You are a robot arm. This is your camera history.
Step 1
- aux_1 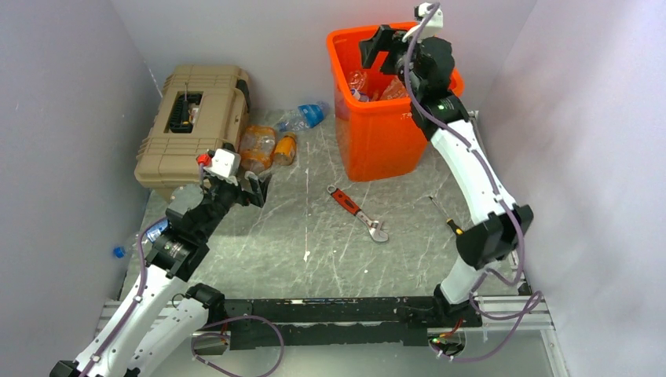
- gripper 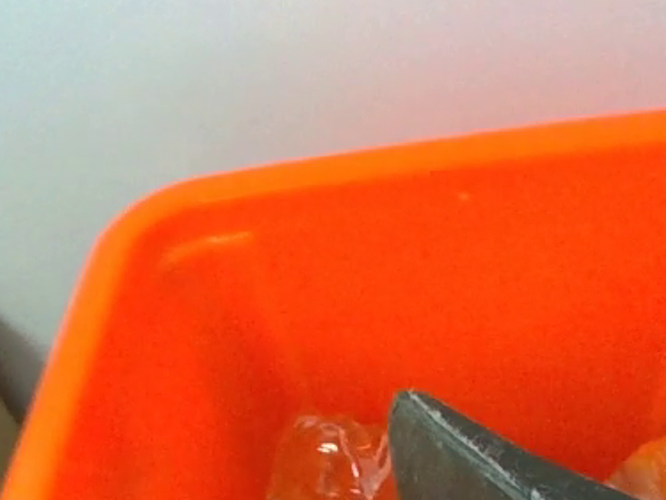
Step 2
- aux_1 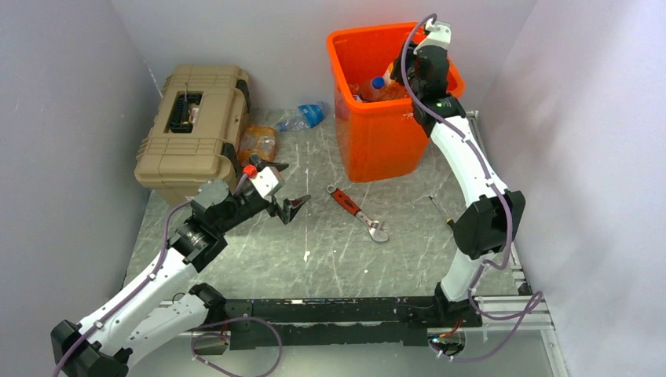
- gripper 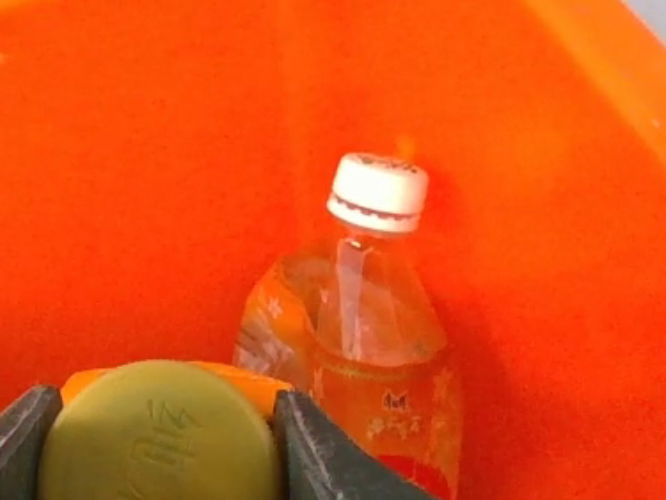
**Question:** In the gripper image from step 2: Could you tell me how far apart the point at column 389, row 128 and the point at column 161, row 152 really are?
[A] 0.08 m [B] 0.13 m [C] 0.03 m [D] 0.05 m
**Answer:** [A]

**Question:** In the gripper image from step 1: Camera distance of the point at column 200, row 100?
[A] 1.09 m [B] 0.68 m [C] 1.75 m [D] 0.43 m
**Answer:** [D]

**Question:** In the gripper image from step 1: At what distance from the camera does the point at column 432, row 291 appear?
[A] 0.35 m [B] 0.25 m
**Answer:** [A]

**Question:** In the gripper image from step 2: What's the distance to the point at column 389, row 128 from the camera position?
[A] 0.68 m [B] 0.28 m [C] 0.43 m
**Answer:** [B]

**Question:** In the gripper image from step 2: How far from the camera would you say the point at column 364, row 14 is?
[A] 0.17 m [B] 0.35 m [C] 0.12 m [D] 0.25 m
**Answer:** [D]

